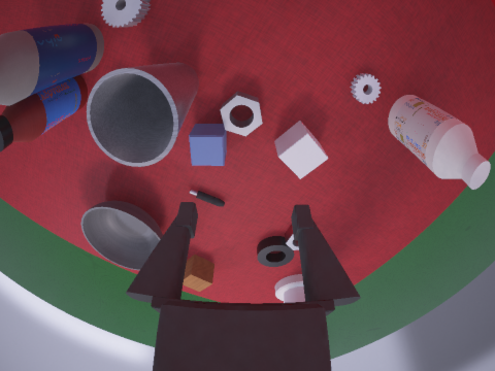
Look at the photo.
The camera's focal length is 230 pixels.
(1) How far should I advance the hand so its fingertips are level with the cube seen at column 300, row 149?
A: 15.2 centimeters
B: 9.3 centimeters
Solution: B: 9.3 centimeters
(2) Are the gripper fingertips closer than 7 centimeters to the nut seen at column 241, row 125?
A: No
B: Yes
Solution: A: No
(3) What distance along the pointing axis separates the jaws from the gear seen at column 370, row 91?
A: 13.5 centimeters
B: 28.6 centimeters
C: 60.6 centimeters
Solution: A: 13.5 centimeters
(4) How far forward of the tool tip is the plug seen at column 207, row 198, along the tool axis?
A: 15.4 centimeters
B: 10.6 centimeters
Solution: B: 10.6 centimeters
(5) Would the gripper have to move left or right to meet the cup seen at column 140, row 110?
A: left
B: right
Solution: A: left
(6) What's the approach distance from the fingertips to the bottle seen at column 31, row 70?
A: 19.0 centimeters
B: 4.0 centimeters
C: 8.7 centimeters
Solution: B: 4.0 centimeters
